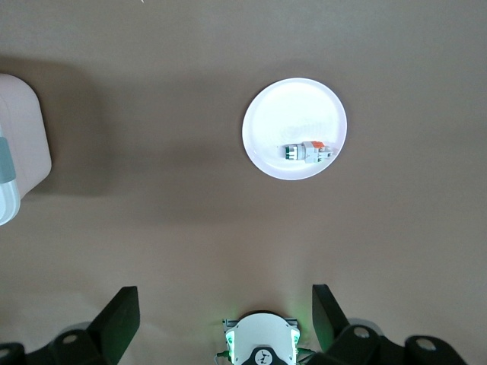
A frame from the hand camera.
As shown by the wrist cam, the gripper reaches the white plate at pixel (297, 110) in aim by moving up.
Along the gripper's pointing direction, the white plate at pixel (297, 110) lies ahead of the fingertips by 15 inches.
The left/right gap between the gripper fingers and the white plate at pixel (297, 110) measures 4 inches right.
